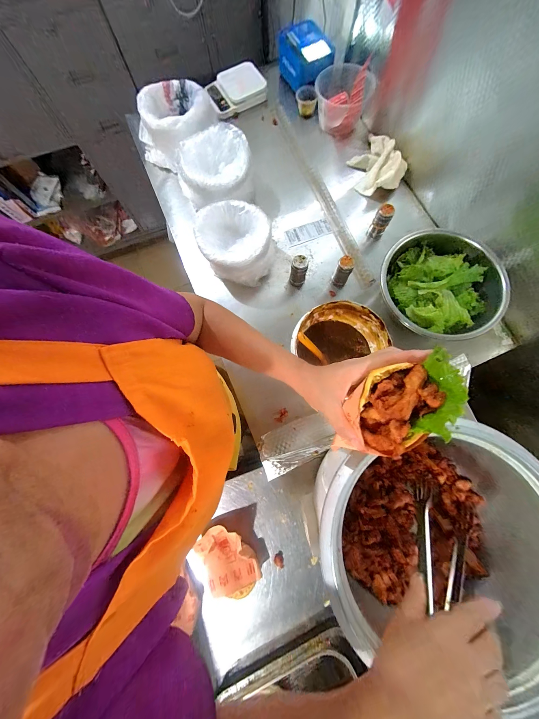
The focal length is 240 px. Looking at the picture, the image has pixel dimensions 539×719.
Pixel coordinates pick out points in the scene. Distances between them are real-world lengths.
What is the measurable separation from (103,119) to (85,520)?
1.581 meters

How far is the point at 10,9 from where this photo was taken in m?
0.723

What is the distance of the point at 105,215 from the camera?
1.389 meters

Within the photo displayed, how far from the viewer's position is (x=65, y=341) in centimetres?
16.8

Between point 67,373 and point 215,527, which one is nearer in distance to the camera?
point 67,373

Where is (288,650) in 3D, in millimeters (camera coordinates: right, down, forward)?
(37, 575, 473)

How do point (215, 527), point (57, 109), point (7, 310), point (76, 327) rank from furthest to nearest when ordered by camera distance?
point (57, 109)
point (215, 527)
point (76, 327)
point (7, 310)

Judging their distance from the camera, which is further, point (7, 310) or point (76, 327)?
point (76, 327)

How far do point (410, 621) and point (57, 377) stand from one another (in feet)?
1.297

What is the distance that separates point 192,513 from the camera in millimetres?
243

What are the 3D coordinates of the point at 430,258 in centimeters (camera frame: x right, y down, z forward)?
(40.4, -25.3, 60.0)

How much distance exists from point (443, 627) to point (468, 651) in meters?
0.026

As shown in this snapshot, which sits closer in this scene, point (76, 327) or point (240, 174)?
point (76, 327)

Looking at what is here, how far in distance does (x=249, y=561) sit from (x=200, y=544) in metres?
0.111

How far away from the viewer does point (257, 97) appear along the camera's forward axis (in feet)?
2.525

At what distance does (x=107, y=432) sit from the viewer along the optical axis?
0.585ft

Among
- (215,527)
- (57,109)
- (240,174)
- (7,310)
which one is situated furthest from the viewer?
(57,109)

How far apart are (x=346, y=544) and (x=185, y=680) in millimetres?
278

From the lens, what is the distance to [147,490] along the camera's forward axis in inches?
8.02

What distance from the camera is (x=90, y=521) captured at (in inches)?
6.41

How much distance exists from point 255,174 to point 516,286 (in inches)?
35.67

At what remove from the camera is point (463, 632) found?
0.231m

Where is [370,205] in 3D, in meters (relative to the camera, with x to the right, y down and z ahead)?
(0.297, -0.452, 0.702)
